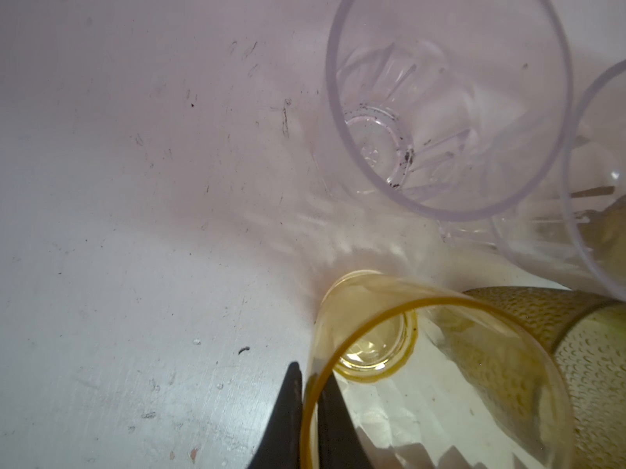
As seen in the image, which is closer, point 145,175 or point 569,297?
point 569,297

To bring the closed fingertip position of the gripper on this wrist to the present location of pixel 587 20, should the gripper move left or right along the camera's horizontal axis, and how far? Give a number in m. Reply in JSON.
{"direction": "right", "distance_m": 0.204}

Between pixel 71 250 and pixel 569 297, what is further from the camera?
pixel 71 250

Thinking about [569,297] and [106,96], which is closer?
[569,297]

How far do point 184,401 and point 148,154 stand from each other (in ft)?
0.46

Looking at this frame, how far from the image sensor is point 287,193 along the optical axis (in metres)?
0.17

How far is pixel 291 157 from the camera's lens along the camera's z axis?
0.17 m

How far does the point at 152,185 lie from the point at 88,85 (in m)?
0.06

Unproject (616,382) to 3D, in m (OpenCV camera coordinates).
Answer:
(0.144, 0.066, 0.128)

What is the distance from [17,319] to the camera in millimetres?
144

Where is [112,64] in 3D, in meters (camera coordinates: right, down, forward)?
(-0.117, -0.092, 0.149)

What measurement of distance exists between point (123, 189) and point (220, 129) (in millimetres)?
65

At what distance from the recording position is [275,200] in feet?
0.54

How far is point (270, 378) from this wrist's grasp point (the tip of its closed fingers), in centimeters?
8.2

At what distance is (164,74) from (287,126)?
7.7cm

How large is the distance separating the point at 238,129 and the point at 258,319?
11.0cm

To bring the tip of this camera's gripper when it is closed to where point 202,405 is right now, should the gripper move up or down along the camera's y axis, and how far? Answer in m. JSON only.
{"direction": "down", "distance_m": 0.048}

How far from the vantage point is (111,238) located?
0.493 feet

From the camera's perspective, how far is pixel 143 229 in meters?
0.15

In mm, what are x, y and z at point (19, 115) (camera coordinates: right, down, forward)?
(-164, -62, 143)

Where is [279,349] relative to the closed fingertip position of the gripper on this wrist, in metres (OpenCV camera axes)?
(-0.019, 0.018, 0.071)

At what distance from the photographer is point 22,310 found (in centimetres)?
14.4

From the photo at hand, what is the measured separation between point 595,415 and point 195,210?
0.23 meters

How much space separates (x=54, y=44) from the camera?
145mm

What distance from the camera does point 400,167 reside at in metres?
0.17
